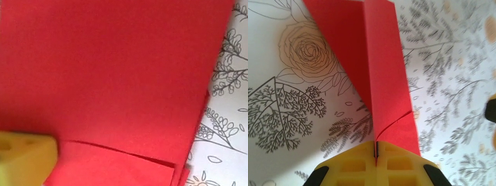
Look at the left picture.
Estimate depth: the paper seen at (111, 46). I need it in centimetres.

14.7 centimetres

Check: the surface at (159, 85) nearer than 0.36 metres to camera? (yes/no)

yes

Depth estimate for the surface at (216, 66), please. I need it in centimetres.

14.1 centimetres

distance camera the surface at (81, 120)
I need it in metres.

0.153 metres

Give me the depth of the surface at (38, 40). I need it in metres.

0.145 metres

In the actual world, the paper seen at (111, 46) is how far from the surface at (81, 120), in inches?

1.6 inches

